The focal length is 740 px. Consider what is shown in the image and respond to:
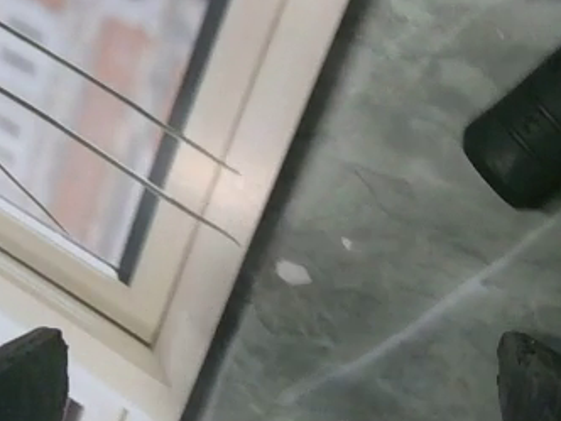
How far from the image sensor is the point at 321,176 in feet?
0.532

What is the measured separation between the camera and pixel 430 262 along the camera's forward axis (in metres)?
0.155

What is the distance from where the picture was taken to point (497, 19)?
0.464 feet

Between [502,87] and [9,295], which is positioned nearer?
[502,87]

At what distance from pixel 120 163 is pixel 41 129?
2.6cm

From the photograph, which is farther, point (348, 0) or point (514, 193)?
point (348, 0)

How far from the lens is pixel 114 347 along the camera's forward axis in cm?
19.5

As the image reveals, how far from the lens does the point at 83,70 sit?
0.184 m

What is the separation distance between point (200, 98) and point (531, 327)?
0.089 meters

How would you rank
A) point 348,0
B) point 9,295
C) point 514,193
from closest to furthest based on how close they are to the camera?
point 514,193 → point 348,0 → point 9,295

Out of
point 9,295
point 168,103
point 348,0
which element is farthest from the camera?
point 9,295

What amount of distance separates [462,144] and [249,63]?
1.99 inches

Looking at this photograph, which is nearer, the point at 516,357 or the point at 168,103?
the point at 516,357

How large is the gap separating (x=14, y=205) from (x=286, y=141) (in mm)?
83

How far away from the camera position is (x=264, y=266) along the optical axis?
0.172m

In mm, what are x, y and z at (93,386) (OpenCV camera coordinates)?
(-51, 48, 201)

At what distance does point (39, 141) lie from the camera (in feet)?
0.635

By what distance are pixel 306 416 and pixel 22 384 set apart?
0.238 feet

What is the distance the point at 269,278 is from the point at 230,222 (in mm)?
16

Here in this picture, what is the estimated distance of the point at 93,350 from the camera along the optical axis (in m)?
0.198

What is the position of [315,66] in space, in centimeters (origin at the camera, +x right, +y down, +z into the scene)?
(0.8, -3.1, 15.9)

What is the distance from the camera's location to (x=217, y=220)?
17.5cm

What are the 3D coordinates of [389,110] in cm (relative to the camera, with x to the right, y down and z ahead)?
(2.3, -2.1, 15.3)
